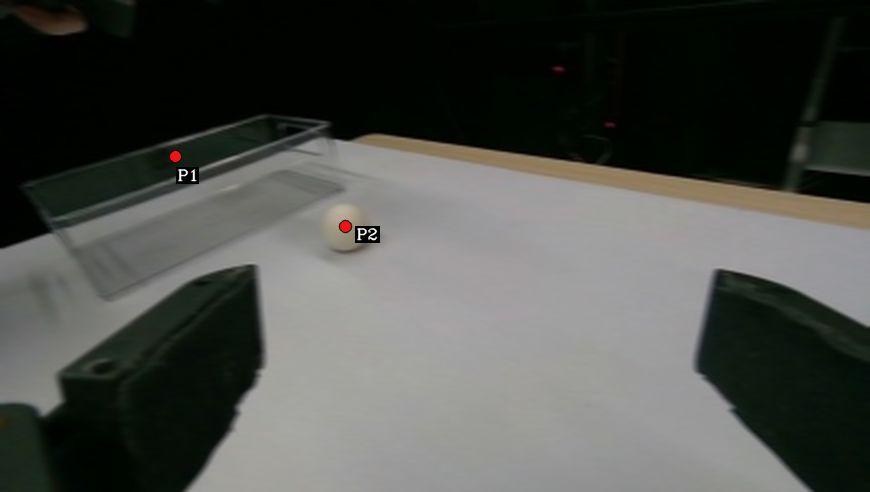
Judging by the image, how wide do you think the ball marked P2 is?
That'd be about 37 mm.
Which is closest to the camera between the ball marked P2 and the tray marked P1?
Going with the ball.
